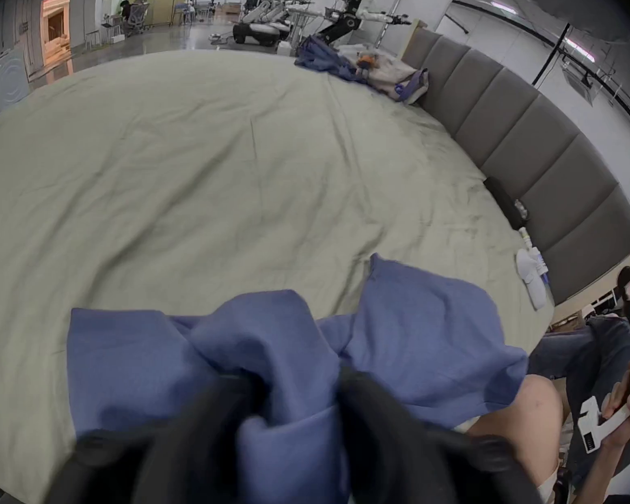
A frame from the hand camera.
In the real scene, pixel x=459, y=261 and pixel x=309, y=233 are separated by 22.8 cm, point to point.
Measured in 3D, the distance from pixel x=263, y=276 to pixel x=501, y=257 is 44.0 cm.
From the look of it, pixel x=263, y=276 is 18.9 cm from the camera.
The distance between the lens and pixel x=282, y=159 is 28.0 cm.
As the crow flies, pixel x=282, y=159 to pixel x=213, y=216 is 12.7 cm.
As for pixel x=459, y=109 and pixel x=309, y=233, the farther away is pixel x=459, y=109.
